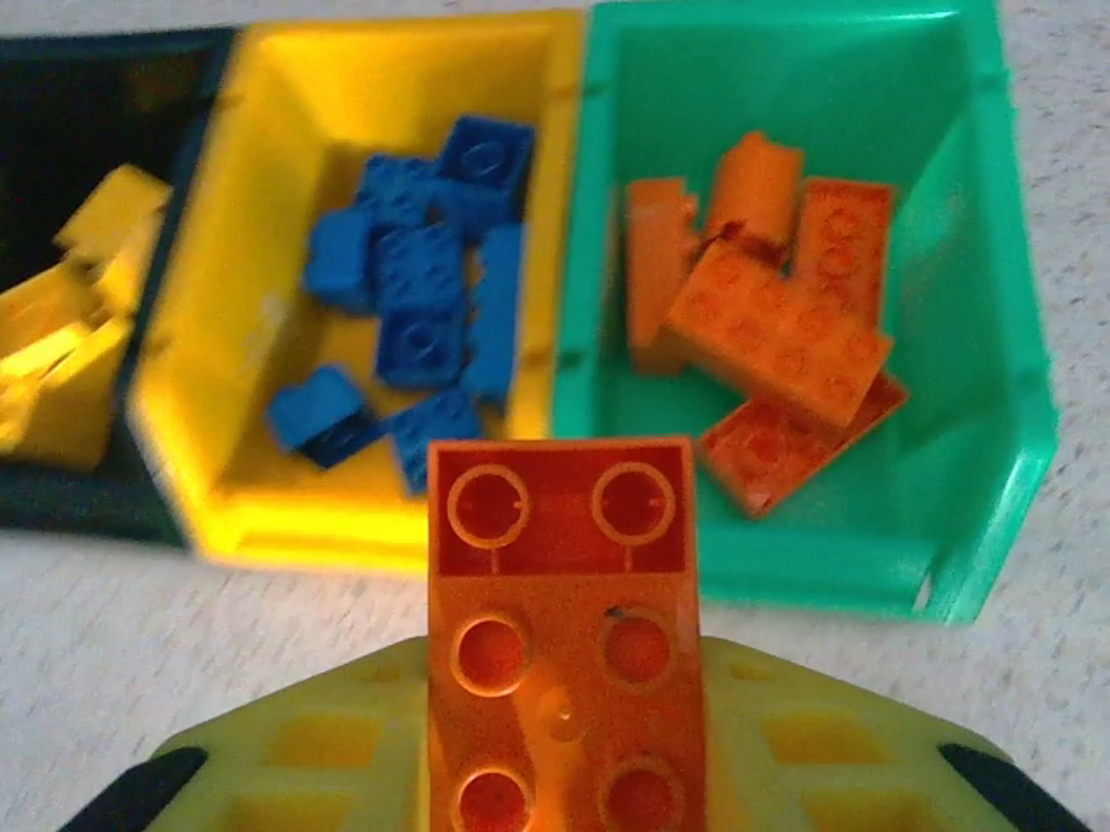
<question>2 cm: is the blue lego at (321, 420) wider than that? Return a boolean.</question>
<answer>True</answer>
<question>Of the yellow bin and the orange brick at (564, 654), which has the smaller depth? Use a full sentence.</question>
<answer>In this photo, of the yellow bin and the orange brick at (564, 654), the one closer to the camera is the orange brick.</answer>
